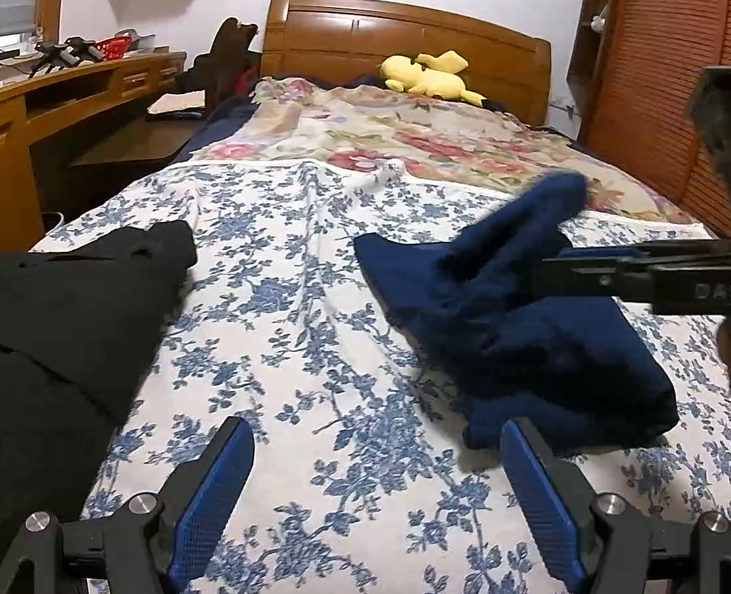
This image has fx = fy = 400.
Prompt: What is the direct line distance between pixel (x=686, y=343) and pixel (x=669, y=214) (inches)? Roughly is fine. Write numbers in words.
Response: twenty-four inches

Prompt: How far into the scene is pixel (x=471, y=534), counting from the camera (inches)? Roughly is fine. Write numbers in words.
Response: seven inches

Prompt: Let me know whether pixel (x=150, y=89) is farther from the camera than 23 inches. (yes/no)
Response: yes

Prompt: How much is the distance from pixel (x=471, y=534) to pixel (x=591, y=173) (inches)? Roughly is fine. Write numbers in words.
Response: forty-seven inches

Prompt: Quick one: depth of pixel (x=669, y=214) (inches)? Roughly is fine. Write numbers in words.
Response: thirty-one inches

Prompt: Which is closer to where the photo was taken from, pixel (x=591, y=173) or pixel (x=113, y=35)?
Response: pixel (x=591, y=173)

